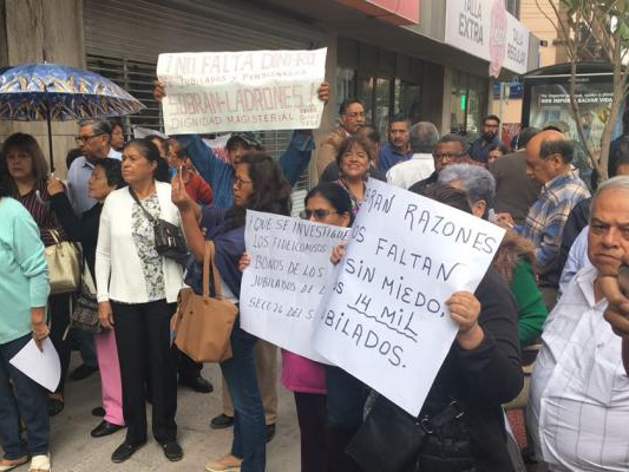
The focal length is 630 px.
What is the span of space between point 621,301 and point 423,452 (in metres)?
1.07

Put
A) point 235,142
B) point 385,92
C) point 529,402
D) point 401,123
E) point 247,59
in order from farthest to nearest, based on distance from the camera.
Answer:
point 385,92 > point 401,123 > point 235,142 > point 247,59 > point 529,402

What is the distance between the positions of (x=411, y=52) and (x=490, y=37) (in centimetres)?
194

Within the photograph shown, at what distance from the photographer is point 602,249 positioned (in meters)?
1.98

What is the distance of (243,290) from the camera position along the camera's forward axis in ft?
9.99

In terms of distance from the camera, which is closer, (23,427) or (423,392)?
(423,392)

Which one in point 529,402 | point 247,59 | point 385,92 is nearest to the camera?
point 529,402

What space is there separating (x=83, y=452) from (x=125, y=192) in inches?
64.5

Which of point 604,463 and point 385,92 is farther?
point 385,92

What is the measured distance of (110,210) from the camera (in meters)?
3.64

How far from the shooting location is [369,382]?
6.68 feet

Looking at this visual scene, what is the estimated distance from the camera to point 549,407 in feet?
7.09

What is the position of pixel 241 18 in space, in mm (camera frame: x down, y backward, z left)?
(-3095, -8948, 1041)

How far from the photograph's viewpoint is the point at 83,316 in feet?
13.2

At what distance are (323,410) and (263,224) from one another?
909 millimetres

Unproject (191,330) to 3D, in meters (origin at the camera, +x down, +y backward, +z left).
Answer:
(0.48, -3.16, 0.62)

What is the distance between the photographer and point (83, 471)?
3.64 m

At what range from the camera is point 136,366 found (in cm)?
371

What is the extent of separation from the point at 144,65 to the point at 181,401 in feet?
14.9

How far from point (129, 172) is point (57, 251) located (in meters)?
0.83

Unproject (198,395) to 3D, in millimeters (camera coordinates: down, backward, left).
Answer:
(1210, -4752, 876)

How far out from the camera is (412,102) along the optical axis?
17539 mm

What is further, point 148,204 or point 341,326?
point 148,204
